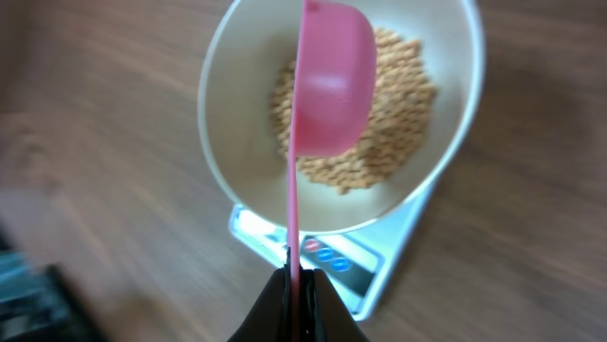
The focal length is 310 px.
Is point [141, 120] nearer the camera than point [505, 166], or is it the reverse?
point [505, 166]
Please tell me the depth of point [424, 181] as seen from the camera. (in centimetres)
13.7cm
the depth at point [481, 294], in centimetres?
21.0cm
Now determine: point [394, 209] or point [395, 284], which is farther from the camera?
point [395, 284]
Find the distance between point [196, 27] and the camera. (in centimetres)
37.0cm
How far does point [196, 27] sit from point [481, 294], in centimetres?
39.4cm
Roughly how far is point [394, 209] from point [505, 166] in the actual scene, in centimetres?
11.9cm
